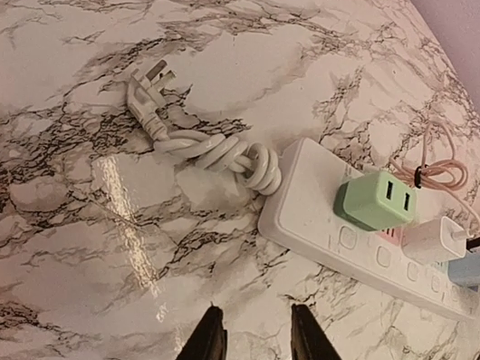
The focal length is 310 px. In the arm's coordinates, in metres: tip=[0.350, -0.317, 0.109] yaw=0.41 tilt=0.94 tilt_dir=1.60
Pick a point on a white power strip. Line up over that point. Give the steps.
White power strip: pixel (299, 220)
Spot straight below the gripper: (186, 302)
Gap right in the picture ≈ 0.071 m
Gap up in the picture ≈ 0.055 m
Picture right, in the arm's axes = (cos(yaw), sin(yaw)) = (cos(0.41), sin(0.41)) = (0.917, 0.399)
Picture up, in the arm's axes = (-sin(yaw), cos(yaw)) = (-0.399, 0.917)
Move = gap right × picture right + gap up × picture up = 0.071 × (0.917, 0.399) + 0.055 × (-0.399, 0.917) = (0.043, 0.079) m
New position = tip + move = (0.350, -0.317) + (0.043, 0.079) = (0.393, -0.238) m
Distance to move = √(0.043² + 0.079²) = 0.090 m
Lined up already (within 0.02 m)? 0.090 ≥ 0.02, so no
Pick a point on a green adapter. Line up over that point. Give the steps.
Green adapter: pixel (375, 202)
Spot straight below the gripper: (186, 302)
Gap right in the picture ≈ 0.106 m
Gap up in the picture ≈ 0.061 m
Picture right, in the arm's axes = (cos(yaw), sin(yaw)) = (cos(0.41), sin(0.41)) = (0.917, 0.399)
Picture up, in the arm's axes = (-sin(yaw), cos(yaw)) = (-0.399, 0.917)
Move = gap right × picture right + gap up × picture up = 0.106 × (0.917, 0.399) + 0.061 × (-0.399, 0.917) = (0.073, 0.098) m
New position = tip + move = (0.350, -0.317) + (0.073, 0.098) = (0.423, -0.219) m
Distance to move = √(0.073² + 0.098²) = 0.122 m
Lined up already (within 0.02 m)? 0.122 ≥ 0.02, so no
